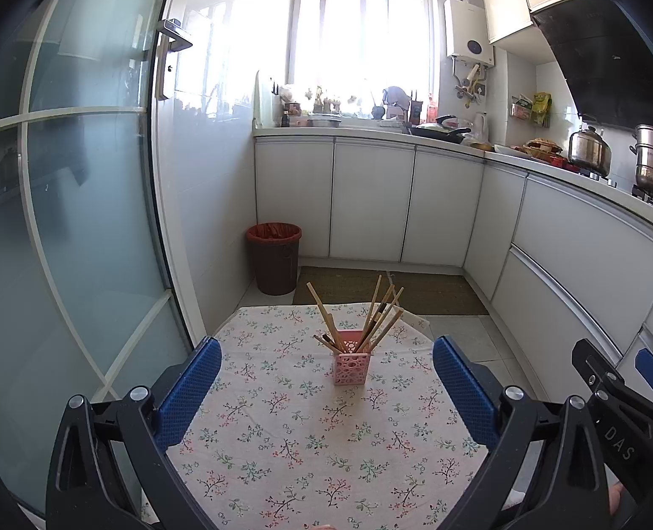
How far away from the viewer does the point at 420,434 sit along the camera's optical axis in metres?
0.392

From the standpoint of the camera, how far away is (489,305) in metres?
1.134

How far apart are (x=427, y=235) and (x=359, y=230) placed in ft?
1.230

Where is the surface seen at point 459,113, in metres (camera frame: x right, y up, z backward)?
(0.936, 1.079, -1.446)

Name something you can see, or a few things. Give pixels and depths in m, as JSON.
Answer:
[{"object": "counter", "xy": [286, 455], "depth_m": 0.357}, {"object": "pink holder", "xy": [351, 368], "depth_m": 0.486}, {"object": "chopsticks", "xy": [373, 318], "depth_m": 0.508}]

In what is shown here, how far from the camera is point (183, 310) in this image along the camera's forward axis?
0.510 metres

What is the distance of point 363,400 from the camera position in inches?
18.62

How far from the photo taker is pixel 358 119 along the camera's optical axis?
1572mm

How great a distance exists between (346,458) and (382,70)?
6.856ft

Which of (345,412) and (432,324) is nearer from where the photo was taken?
(345,412)

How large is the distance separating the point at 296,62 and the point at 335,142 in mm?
984

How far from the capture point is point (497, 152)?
1212mm

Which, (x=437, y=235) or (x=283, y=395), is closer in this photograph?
(x=283, y=395)

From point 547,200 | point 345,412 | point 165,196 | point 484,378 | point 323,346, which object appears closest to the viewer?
point 484,378

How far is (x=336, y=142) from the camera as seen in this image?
115.3 centimetres

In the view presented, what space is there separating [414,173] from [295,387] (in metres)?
1.112

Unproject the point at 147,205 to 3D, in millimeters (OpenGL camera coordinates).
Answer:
(-326, 108, -386)

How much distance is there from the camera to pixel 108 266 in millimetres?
293
